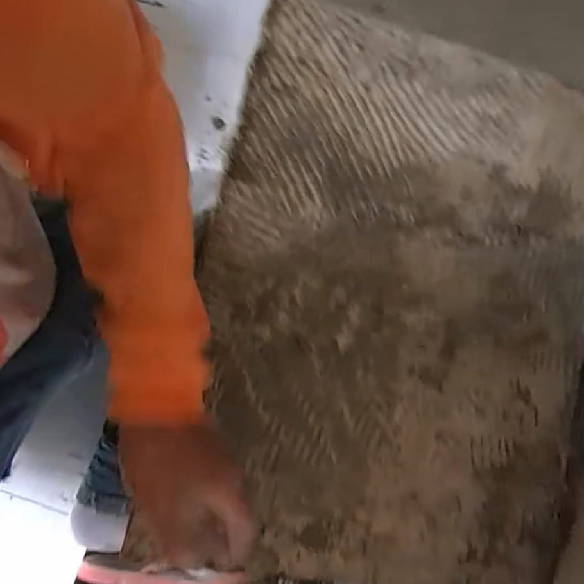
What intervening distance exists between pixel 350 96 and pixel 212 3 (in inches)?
21.03

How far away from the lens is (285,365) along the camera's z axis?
42.9cm

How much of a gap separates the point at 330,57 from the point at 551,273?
33.4cm

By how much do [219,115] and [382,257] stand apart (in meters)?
0.314

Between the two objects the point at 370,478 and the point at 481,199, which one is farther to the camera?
the point at 481,199

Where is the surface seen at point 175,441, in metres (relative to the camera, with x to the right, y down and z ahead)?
(-0.075, 0.097, 0.277)

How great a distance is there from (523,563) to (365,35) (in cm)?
59.2

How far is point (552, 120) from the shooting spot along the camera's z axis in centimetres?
49.2

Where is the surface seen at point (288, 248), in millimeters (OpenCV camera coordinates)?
(-3, -42, 441)

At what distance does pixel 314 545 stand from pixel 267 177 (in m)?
0.370

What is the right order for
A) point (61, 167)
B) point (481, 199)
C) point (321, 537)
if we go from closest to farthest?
point (61, 167) → point (321, 537) → point (481, 199)

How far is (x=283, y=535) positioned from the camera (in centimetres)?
41.1

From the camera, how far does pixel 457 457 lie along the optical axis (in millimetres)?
441

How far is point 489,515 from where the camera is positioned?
445 mm

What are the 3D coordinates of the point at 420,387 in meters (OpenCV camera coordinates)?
(0.135, 0.100, 0.444)

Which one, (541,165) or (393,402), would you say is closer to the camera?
(393,402)

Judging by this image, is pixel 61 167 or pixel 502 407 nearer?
pixel 61 167

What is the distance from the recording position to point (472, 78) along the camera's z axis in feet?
1.614

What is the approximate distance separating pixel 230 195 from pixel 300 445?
255 mm

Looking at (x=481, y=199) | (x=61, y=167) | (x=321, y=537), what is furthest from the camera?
(x=481, y=199)

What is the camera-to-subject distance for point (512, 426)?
1.494 ft

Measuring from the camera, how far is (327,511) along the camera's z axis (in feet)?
1.380

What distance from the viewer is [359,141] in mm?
470
